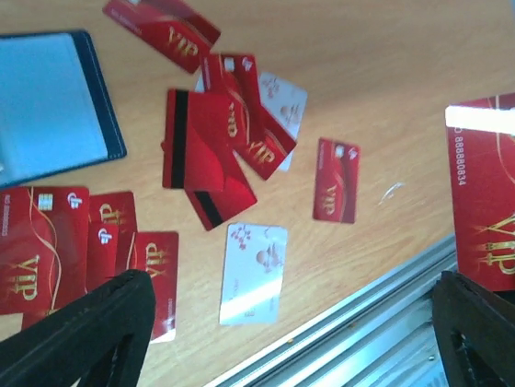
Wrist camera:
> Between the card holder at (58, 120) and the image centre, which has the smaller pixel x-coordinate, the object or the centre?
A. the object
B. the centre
A.
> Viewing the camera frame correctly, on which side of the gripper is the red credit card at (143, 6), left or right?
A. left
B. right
A.
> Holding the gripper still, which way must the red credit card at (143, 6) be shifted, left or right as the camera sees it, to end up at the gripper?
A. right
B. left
A.
